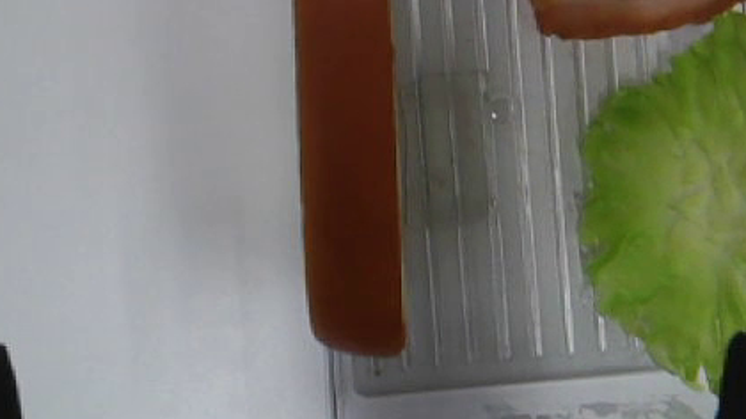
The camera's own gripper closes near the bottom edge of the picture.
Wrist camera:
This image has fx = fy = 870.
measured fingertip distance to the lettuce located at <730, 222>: 7 in
